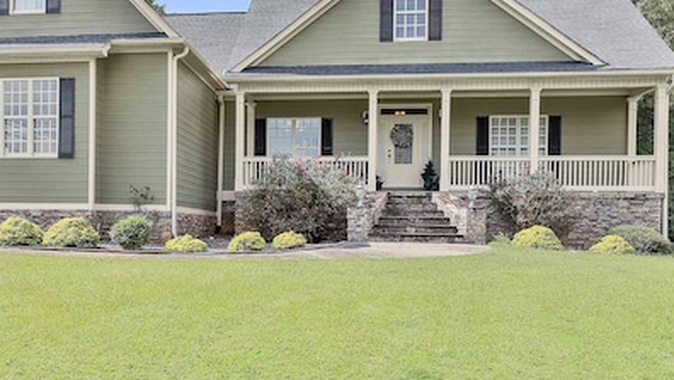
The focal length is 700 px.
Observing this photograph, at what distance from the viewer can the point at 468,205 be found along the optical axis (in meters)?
15.2

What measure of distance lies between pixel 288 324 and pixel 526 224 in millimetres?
10590

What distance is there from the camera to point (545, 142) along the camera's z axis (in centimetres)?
1912

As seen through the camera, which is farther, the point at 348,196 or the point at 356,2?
the point at 356,2

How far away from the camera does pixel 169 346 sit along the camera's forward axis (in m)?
6.12

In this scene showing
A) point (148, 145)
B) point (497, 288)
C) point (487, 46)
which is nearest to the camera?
point (497, 288)

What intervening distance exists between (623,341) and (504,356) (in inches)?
52.7

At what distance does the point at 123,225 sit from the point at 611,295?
8.12 metres

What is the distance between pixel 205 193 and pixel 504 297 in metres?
10.7

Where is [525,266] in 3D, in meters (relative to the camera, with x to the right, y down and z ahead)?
(2.76, 1.12, 10.76)

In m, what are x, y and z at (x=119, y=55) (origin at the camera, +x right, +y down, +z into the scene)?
(-4.73, -2.93, 14.67)

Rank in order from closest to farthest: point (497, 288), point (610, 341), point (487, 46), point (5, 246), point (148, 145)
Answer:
point (610, 341), point (497, 288), point (5, 246), point (148, 145), point (487, 46)

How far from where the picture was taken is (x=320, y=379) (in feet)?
18.4

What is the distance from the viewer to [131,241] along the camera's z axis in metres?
12.5

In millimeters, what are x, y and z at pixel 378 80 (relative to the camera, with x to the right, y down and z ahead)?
(998, -2662, 17019)

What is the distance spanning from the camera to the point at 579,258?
12329 mm

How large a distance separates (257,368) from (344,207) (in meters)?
9.31

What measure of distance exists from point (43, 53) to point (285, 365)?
10.8 m

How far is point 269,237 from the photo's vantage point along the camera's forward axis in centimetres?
1536

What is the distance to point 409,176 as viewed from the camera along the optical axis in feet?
63.8

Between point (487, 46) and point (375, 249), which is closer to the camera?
point (375, 249)

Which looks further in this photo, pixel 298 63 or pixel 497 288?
pixel 298 63

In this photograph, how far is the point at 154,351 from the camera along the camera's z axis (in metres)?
5.99
